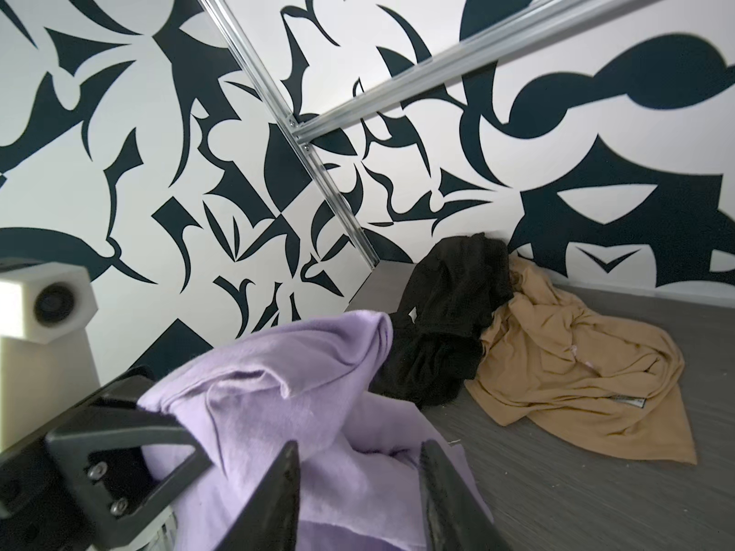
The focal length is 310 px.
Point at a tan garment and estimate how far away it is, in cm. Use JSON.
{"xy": [567, 357], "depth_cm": 46.4}
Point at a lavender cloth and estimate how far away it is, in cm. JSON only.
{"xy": [273, 389], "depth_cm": 14.6}
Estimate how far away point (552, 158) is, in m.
0.468
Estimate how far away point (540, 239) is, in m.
0.579
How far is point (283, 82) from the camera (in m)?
0.690
